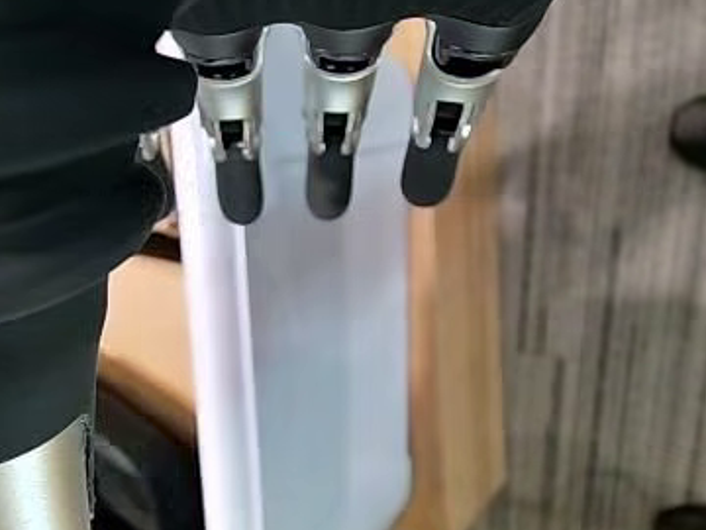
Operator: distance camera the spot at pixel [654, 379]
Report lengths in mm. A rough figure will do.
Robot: 665 mm.
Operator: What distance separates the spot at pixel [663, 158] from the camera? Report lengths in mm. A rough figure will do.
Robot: 638 mm.
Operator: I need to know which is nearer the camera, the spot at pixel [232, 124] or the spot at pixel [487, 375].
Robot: The spot at pixel [232, 124].
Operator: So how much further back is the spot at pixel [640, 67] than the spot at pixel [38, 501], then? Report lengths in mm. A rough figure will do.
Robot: 562 mm.
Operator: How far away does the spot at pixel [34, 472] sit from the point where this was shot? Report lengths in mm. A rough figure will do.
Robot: 75 mm.
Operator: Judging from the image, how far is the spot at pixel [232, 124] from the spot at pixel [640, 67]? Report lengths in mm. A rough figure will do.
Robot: 589 mm.
